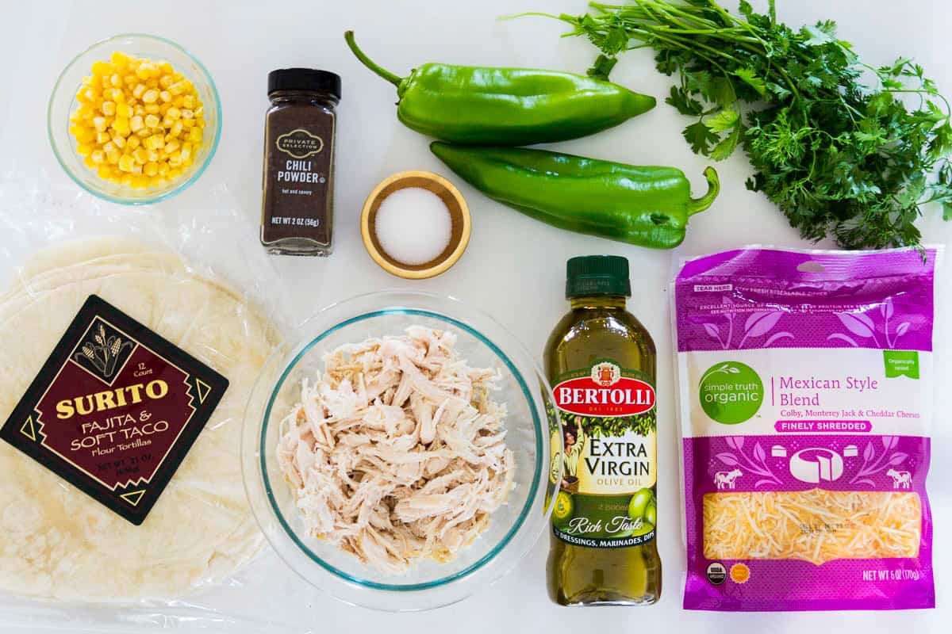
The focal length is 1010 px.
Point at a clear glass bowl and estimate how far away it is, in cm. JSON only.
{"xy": [519, 439], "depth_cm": 56.4}
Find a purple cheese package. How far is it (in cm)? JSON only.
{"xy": [805, 427], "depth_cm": 60.2}
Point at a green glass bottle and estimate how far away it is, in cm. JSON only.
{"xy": [604, 444], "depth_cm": 56.8}
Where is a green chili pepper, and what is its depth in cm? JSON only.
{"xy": [506, 101], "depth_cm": 60.4}
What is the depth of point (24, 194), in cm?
61.1
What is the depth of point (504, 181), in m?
0.607
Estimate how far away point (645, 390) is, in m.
0.571
